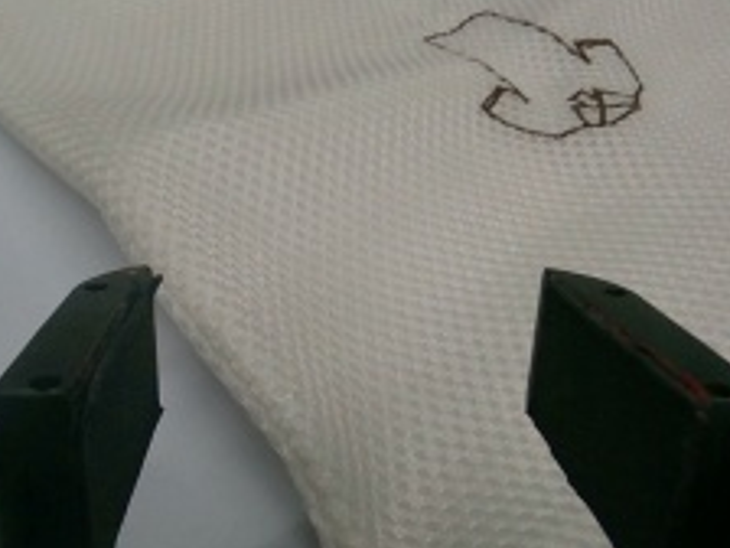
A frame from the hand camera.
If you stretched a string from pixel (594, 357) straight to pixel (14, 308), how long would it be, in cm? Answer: 13.1 cm
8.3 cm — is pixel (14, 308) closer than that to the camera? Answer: no
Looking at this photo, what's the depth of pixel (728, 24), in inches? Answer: 10.8 in
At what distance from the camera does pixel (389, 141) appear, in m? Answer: 0.202 m
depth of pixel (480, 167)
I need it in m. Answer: 0.205 m
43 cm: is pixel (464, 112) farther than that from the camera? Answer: no
